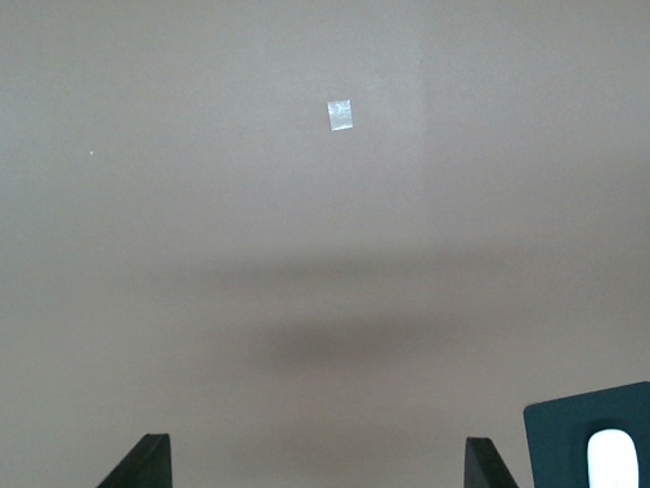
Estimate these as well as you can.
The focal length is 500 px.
From the look of it, the spot at (67, 46) is 21.6 inches from the camera.
Going straight from the spot at (137, 162) to the spot at (14, 339) covers 10.4 inches.
The spot at (39, 90) sits 22.0 inches from the camera.
The image puts the spot at (407, 222) at a depth of 22.1 inches.
